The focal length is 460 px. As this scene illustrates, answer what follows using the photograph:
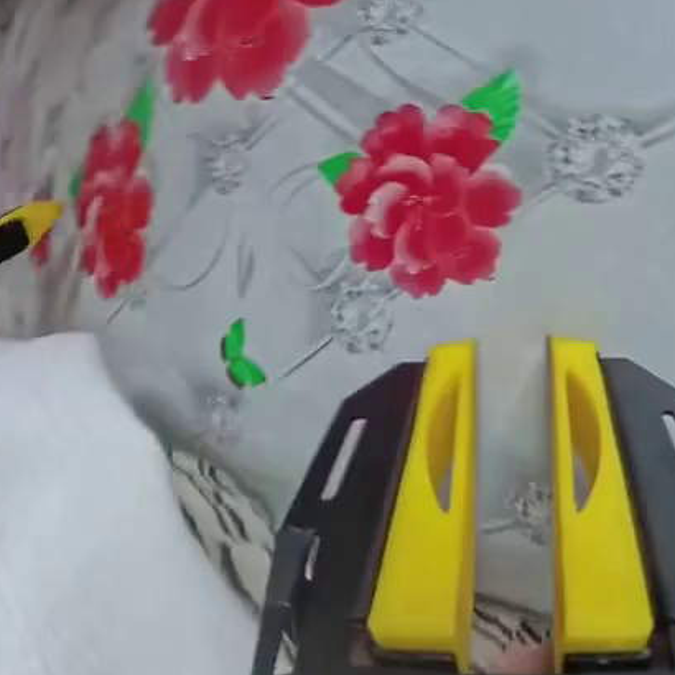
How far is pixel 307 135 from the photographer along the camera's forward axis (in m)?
0.242

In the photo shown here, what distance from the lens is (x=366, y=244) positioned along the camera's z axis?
0.229m

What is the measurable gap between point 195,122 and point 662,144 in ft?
0.921

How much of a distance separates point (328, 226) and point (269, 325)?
0.229 feet

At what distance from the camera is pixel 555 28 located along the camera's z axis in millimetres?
157

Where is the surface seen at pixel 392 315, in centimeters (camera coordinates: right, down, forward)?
(2.6, -1.1, 22.5)

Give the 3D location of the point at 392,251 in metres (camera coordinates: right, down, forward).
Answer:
(0.025, -0.041, 0.220)

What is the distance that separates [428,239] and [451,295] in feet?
0.092

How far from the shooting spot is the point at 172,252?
1.082 feet

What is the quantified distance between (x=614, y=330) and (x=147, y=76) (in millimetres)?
375

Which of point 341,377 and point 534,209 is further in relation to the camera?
point 341,377

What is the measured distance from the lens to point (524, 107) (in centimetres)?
17.2

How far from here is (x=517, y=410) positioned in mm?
195

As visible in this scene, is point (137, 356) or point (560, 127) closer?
point (560, 127)

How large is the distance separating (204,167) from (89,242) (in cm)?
18.6

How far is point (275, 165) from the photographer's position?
25.8 centimetres

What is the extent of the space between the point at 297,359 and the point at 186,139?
0.174 metres

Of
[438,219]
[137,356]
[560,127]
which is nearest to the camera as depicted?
[560,127]

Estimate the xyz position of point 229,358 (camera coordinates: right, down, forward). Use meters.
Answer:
(-0.070, 0.012, 0.302)

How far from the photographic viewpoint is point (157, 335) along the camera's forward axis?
35.4cm

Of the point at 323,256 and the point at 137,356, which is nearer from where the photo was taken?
the point at 323,256

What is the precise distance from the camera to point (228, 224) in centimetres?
28.9

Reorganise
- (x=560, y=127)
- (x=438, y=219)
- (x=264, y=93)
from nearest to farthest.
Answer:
(x=560, y=127) → (x=438, y=219) → (x=264, y=93)
